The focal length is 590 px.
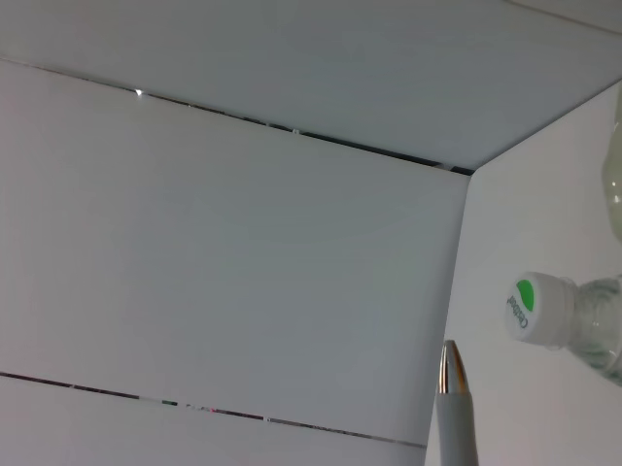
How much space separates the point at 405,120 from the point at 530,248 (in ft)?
0.711

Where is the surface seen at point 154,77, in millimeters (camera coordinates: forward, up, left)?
(753, 200, 208)

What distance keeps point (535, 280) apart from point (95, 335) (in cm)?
66.6

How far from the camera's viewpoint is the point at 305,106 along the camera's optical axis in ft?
2.461

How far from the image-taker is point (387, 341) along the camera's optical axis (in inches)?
33.52

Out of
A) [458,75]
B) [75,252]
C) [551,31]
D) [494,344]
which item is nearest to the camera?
[551,31]

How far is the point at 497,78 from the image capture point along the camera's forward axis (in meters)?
0.589

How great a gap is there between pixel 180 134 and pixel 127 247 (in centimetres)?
17.1

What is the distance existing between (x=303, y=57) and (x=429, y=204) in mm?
335

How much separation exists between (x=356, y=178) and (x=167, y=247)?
0.283 meters

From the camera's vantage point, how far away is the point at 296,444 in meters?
0.822

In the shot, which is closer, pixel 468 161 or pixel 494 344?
pixel 494 344

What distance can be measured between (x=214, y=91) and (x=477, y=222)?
39.4 cm

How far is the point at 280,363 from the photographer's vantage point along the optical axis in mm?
825

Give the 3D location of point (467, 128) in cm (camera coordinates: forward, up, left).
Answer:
(72.3, 13.0, -18.4)

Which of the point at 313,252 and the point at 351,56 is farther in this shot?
the point at 313,252

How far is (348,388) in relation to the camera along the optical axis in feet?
2.752

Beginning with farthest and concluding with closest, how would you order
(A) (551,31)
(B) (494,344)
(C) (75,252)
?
(C) (75,252), (B) (494,344), (A) (551,31)

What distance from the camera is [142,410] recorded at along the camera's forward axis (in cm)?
79.1

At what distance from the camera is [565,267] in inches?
22.67

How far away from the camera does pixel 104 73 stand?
77.4 centimetres

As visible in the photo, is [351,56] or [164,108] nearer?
[351,56]

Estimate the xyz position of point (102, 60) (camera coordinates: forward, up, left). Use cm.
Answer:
(73.5, 21.5, 26.6)
